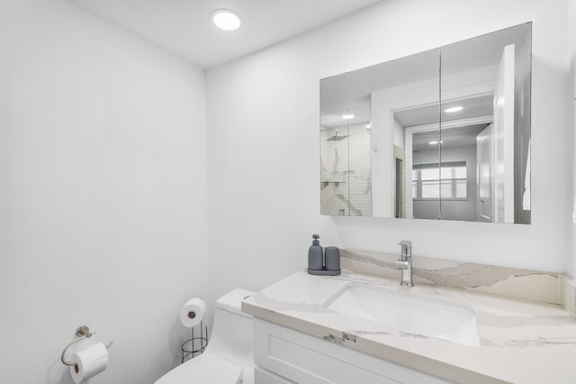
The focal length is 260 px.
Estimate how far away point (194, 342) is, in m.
1.90
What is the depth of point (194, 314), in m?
1.64
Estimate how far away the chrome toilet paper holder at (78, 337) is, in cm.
130.0
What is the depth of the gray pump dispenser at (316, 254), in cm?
136.8
